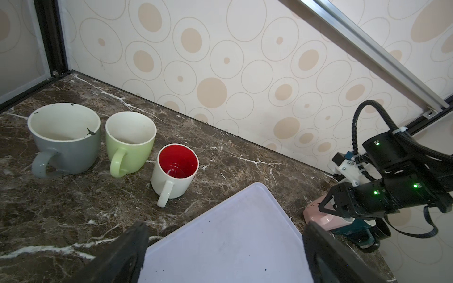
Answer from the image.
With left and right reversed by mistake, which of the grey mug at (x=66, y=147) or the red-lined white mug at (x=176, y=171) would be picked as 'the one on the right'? the grey mug
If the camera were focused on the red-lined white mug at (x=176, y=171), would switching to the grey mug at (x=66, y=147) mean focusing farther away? no
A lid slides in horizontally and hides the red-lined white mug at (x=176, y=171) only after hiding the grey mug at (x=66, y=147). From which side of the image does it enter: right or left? left
